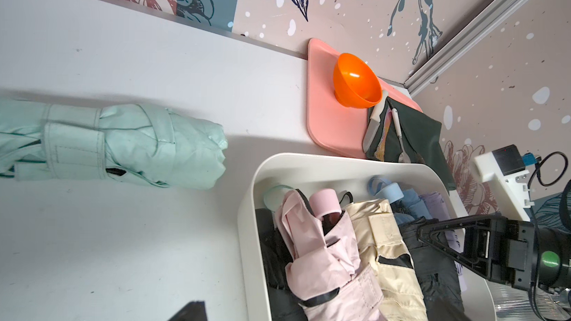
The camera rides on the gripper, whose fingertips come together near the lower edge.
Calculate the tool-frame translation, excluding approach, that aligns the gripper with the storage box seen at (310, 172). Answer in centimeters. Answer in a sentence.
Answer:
It's 1.1 cm left and 4.6 cm down in the gripper's frame.
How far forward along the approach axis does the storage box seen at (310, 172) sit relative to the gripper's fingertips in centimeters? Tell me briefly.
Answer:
About 21.6 cm, forward only.
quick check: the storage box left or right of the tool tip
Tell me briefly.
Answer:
Going by the photo, left.
